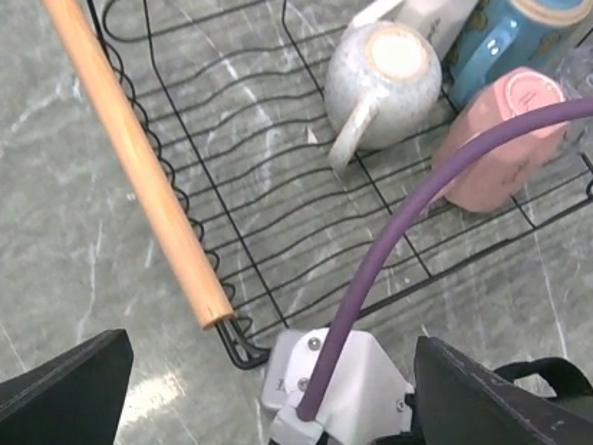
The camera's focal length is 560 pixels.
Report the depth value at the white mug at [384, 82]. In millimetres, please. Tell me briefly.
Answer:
The distance between the lens and the white mug at [384, 82] is 439 millimetres.
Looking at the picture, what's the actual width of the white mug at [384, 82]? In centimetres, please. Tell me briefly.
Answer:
The width of the white mug at [384, 82] is 9.4 centimetres.
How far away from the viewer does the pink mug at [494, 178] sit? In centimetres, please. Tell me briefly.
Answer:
From the viewpoint of this photo, the pink mug at [494, 178] is 45.5 centimetres away.
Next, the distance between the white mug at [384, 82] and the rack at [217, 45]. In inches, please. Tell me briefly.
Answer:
The Euclidean distance from the white mug at [384, 82] to the rack at [217, 45] measures 7.9 inches.
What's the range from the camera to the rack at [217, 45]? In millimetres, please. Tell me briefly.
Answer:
The rack at [217, 45] appears at a camera distance of 552 millimetres.
